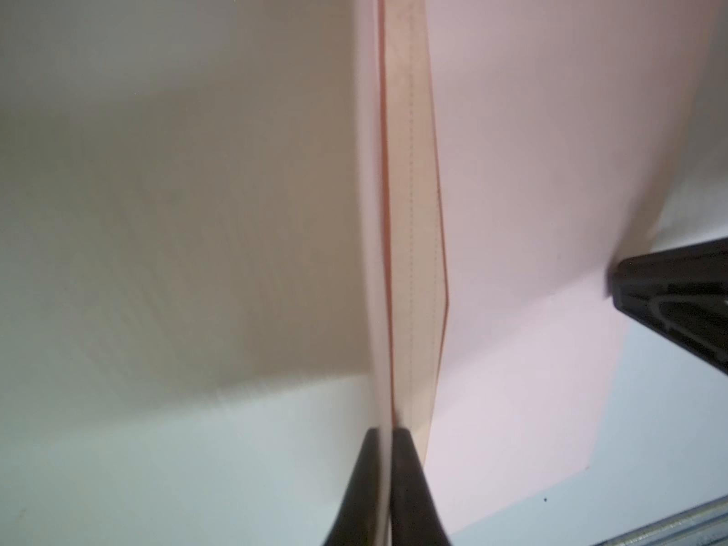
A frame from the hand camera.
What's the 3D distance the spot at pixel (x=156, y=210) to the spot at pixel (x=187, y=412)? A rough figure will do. ~7 centimetres.
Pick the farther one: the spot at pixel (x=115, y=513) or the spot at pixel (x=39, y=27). The spot at pixel (x=115, y=513).
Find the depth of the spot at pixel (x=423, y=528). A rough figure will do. ~6 centimetres.
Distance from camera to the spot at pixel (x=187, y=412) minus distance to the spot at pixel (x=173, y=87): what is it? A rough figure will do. ~4 centimetres.
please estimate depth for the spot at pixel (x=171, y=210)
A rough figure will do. ~9 centimetres.
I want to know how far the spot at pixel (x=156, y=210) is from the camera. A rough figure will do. ~9 centimetres.
